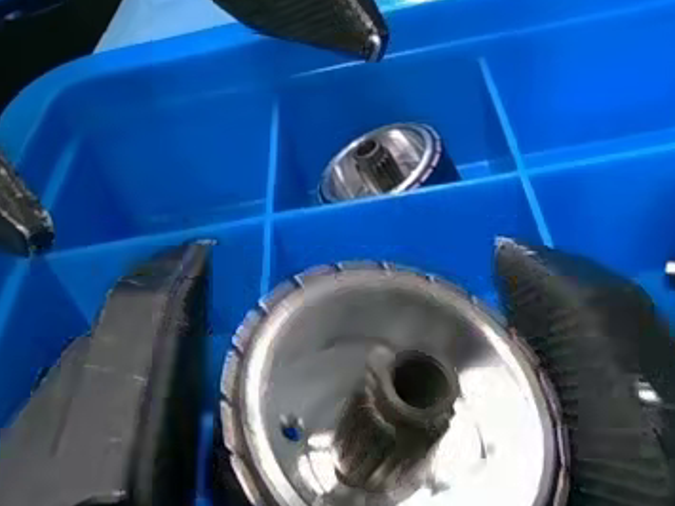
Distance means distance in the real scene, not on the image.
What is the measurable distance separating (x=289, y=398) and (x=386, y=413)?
0.01m

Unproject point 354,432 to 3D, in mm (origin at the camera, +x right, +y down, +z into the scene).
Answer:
(1, 18, 76)

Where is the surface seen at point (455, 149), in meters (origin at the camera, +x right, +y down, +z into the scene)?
(0.030, -0.027, 0.194)

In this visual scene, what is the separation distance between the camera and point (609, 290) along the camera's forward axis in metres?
0.09

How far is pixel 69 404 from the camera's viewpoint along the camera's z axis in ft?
0.22

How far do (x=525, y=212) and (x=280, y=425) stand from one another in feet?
0.30

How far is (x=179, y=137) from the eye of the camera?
189mm

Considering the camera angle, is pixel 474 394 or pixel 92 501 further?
pixel 474 394

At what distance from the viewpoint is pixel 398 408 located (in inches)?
2.85

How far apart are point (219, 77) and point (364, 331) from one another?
0.366 feet

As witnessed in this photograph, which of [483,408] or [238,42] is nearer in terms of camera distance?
[483,408]

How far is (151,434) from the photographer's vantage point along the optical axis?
0.07 metres

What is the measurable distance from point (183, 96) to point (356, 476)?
129 millimetres

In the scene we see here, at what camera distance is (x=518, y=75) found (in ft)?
0.60

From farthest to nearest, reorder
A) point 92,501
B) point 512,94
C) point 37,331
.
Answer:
point 512,94, point 37,331, point 92,501

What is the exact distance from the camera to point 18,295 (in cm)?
15.1

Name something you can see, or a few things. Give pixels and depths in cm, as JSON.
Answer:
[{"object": "roller", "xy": [392, 430], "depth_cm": 7.6}]

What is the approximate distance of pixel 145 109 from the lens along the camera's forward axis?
0.18 m
